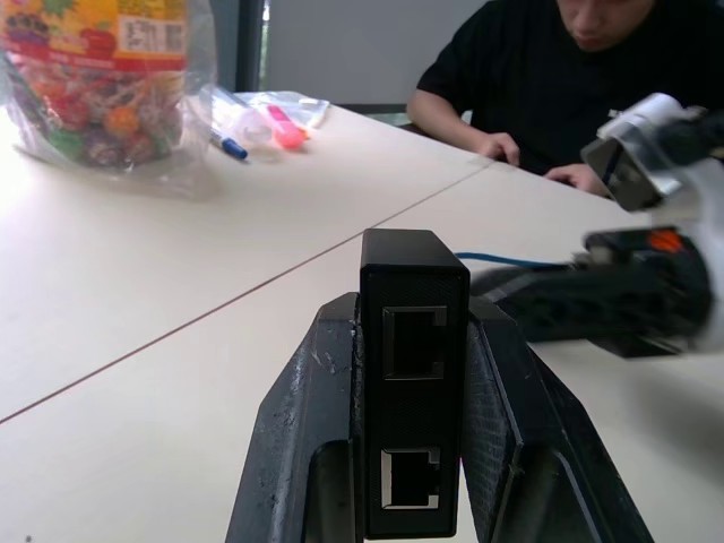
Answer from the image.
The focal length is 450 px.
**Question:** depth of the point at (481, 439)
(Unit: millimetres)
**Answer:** Looks like 70 millimetres.

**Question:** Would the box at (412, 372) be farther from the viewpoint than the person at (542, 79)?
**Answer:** no

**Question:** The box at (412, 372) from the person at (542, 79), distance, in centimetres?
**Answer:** Best guess: 90.3 centimetres.

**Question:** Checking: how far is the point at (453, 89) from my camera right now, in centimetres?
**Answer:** Depth: 92.0 centimetres.

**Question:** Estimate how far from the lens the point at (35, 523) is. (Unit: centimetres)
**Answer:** Maybe 14.1 centimetres.

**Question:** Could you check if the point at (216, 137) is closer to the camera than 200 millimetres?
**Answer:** no

